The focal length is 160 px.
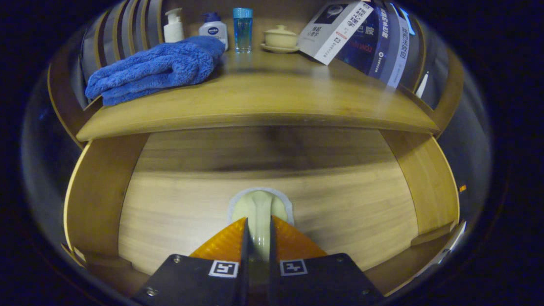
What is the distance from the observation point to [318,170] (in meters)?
0.234

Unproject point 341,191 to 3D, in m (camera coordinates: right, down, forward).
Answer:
(0.101, 0.062, 0.212)

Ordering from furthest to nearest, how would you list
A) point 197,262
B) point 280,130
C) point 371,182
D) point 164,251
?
point 280,130
point 371,182
point 164,251
point 197,262

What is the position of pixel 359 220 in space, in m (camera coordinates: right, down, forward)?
(0.123, 0.104, 0.180)

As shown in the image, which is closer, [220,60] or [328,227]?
[328,227]

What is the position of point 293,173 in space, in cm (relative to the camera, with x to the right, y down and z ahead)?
(3.0, 3.4, 22.7)

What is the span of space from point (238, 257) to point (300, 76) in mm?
223

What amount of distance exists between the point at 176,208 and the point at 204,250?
0.122 metres

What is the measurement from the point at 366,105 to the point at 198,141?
254 millimetres

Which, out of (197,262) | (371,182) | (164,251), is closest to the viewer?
(197,262)

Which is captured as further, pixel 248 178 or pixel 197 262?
pixel 248 178

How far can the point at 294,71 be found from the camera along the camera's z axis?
19.6 cm

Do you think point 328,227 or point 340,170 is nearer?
point 328,227

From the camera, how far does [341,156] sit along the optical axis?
25.6cm

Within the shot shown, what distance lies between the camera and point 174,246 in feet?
0.437

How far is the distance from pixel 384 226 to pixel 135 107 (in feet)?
1.209

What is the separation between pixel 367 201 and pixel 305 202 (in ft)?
0.331

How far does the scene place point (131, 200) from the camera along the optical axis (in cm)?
15.8

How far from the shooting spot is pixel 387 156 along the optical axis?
266mm

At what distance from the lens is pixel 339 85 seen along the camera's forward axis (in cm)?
18.2

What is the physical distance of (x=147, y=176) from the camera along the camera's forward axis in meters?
0.190

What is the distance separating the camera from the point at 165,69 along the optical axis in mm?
110

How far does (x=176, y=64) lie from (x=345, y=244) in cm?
30.0
